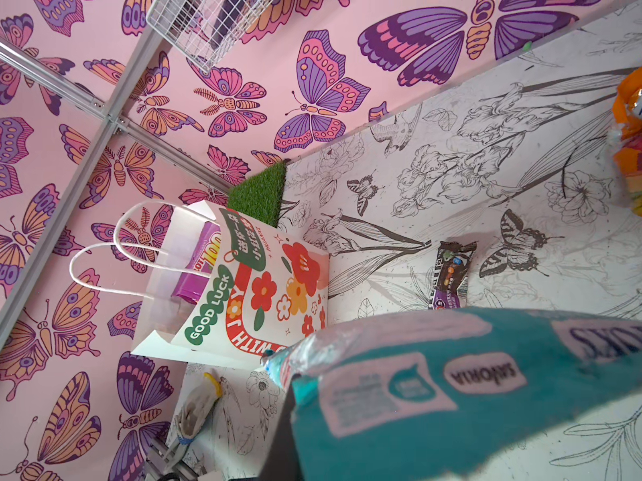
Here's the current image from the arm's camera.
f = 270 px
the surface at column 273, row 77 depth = 56.5 centimetres
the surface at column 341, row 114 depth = 62.6 centimetres
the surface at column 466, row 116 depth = 45.8 centimetres
